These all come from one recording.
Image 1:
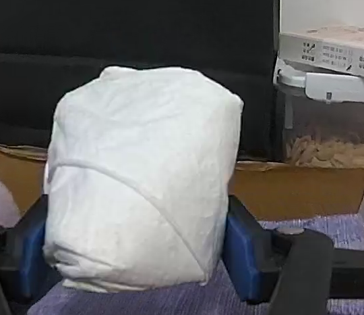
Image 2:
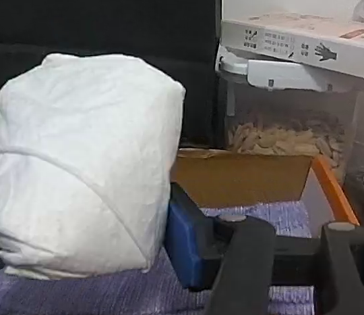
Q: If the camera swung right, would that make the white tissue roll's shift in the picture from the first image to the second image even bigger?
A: Yes.
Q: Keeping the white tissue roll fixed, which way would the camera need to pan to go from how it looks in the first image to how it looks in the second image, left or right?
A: Right.
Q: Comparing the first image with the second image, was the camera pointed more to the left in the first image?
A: Yes.
